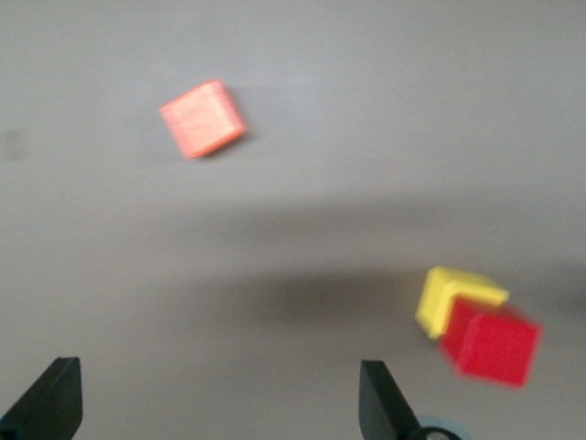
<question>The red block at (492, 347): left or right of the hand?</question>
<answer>right</answer>
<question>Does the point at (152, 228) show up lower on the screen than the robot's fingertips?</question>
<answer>no</answer>
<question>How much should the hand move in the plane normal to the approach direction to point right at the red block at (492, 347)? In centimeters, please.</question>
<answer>right 18.6 centimeters, down 6.8 centimeters</answer>
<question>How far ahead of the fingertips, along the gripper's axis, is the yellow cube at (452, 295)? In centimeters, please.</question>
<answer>about 23.0 centimeters</answer>
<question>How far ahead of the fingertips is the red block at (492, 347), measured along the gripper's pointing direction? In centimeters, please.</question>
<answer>about 17.4 centimeters</answer>
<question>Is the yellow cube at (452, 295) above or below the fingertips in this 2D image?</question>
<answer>above</answer>
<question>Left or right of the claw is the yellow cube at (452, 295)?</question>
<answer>right</answer>
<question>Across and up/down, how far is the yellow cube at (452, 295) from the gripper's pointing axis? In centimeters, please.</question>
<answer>right 17.9 centimeters, down 4.6 centimeters</answer>
